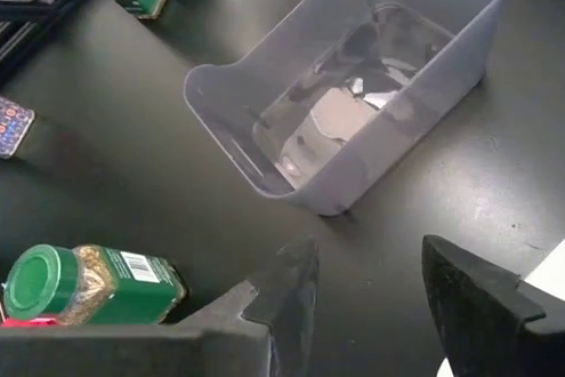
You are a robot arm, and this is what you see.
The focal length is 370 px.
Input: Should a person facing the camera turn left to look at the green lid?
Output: No
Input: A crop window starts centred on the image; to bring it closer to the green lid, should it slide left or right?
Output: Left
